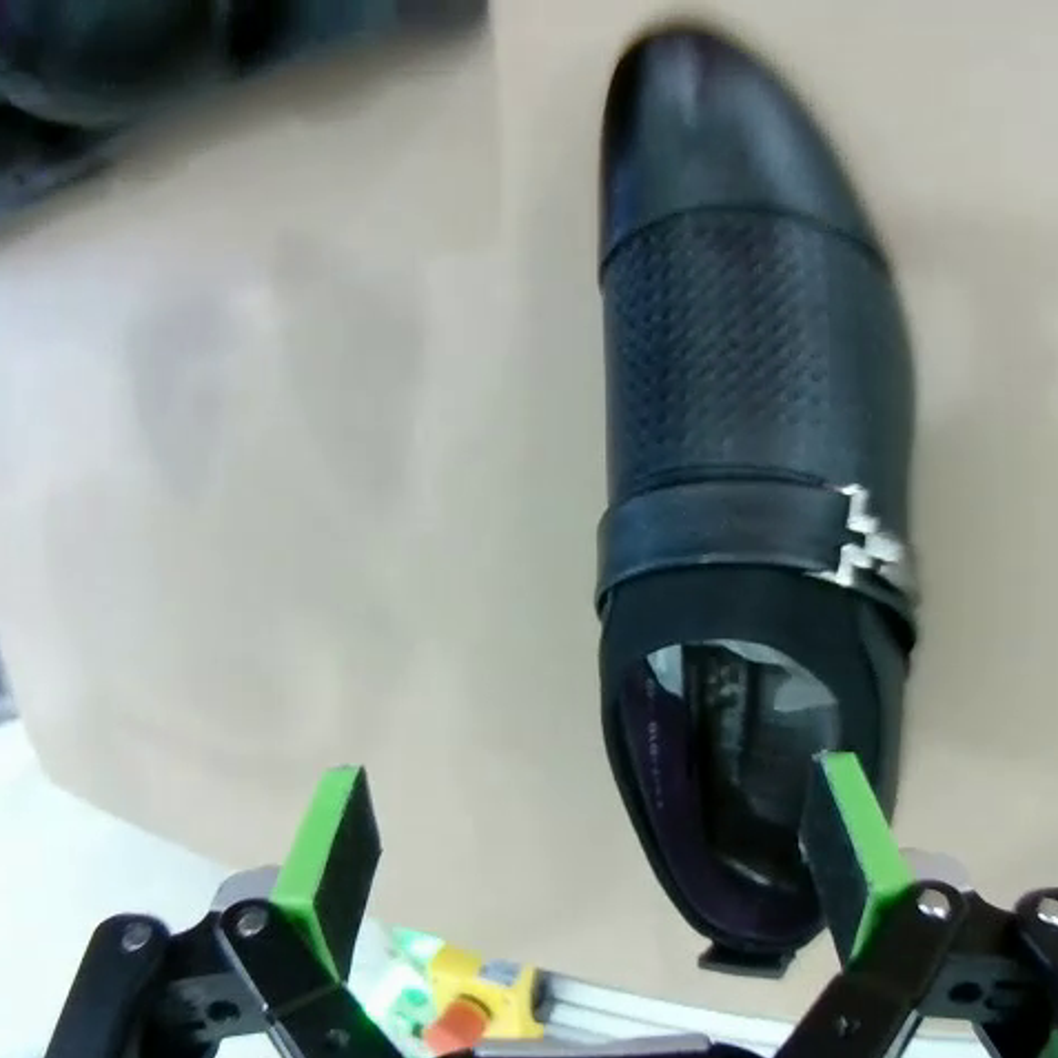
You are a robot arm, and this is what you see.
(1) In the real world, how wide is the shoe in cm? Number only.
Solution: 8
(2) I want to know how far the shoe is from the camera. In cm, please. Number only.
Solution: 19
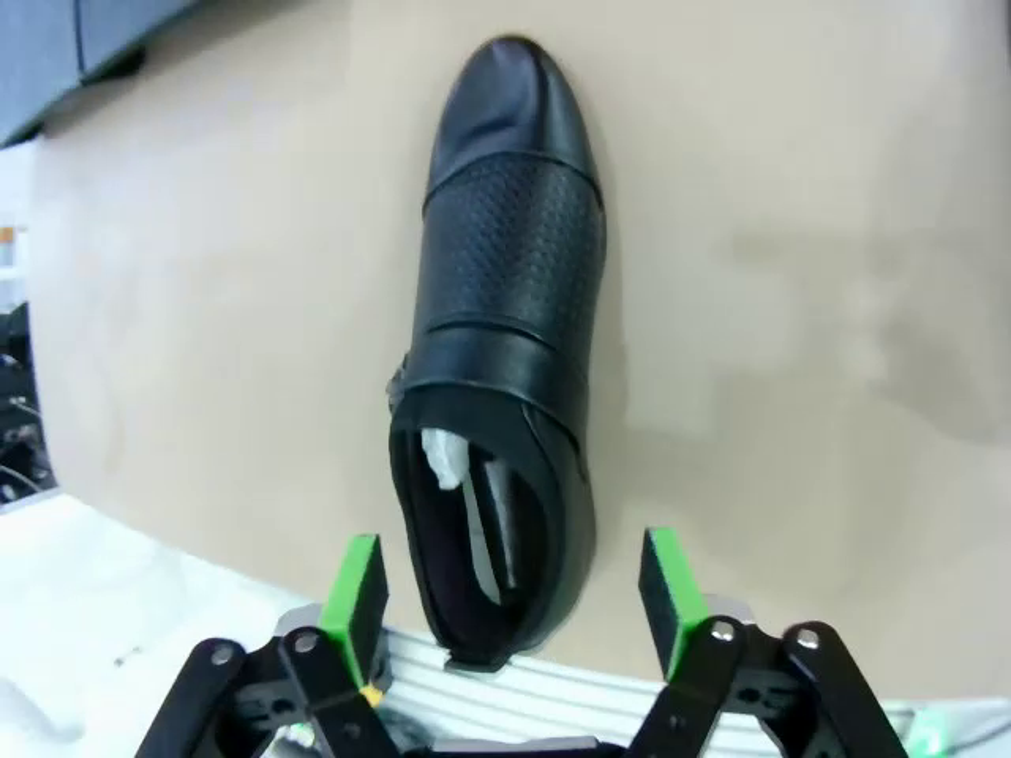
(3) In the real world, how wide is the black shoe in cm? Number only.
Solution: 7
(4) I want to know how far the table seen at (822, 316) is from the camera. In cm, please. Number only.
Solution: 22
